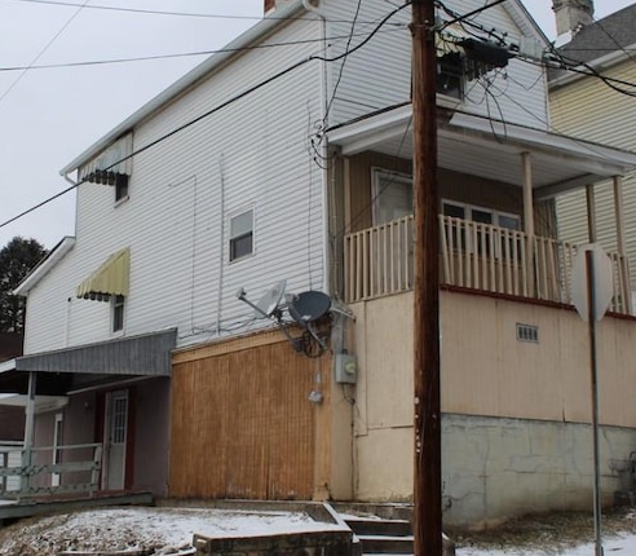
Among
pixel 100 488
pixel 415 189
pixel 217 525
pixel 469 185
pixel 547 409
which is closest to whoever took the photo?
pixel 415 189

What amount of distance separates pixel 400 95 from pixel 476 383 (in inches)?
232

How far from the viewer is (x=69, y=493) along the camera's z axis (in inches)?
741

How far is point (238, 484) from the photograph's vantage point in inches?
618

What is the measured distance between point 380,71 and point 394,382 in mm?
6005

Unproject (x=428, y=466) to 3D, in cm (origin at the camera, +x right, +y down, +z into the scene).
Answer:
(101, 172, 858)

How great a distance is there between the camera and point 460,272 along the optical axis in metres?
13.7

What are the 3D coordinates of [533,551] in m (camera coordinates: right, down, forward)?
(2.65, 3.37, 11.51)

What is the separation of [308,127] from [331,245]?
221 centimetres

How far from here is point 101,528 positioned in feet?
40.5

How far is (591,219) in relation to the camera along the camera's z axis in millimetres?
16652

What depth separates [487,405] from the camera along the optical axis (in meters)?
13.3

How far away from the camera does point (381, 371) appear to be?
13.5 m

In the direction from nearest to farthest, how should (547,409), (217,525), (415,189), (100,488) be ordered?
(415,189), (217,525), (547,409), (100,488)

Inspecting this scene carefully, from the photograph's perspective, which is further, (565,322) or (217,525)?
(565,322)

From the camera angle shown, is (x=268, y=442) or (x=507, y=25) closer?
(x=268, y=442)

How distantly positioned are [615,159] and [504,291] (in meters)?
3.14

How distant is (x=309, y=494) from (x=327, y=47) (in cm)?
739

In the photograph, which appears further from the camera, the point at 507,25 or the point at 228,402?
the point at 507,25

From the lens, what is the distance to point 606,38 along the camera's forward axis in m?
24.0

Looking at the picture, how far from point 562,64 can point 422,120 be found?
6025mm

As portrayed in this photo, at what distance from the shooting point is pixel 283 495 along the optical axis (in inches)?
575

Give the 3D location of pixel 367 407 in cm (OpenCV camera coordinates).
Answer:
(73, 191, 1375)
